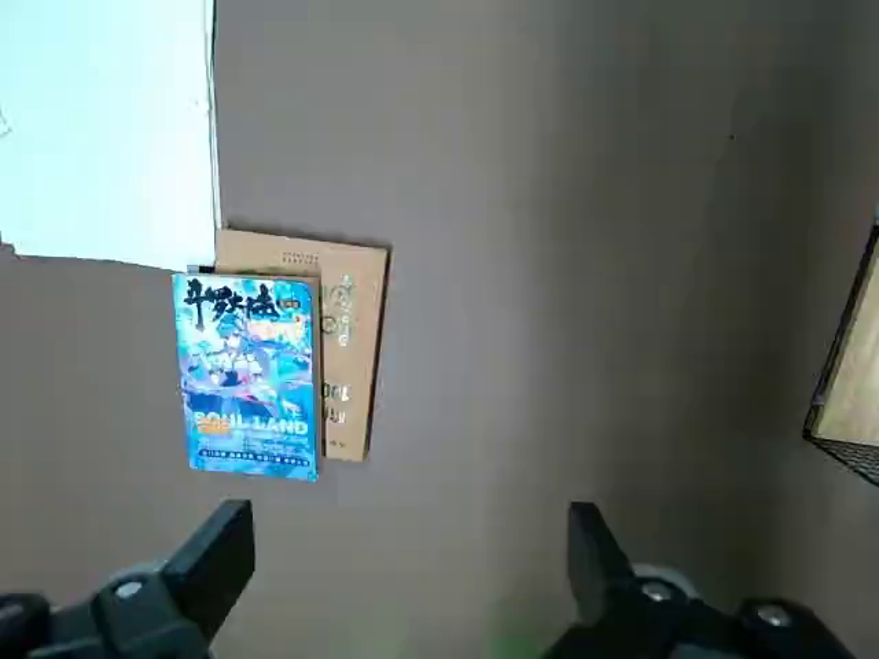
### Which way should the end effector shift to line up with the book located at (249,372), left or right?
Aligning the TCP with the book located at (249,372) requires a shift to the left.

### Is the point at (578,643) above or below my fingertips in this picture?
The point at (578,643) appears below the fingertips in the picture.

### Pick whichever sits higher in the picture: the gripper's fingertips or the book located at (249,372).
The book located at (249,372) is higher in the picture.

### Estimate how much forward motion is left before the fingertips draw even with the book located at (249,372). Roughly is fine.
Depth-wise, along the approach, the book located at (249,372) lies in front of the fingers by 15 inches.

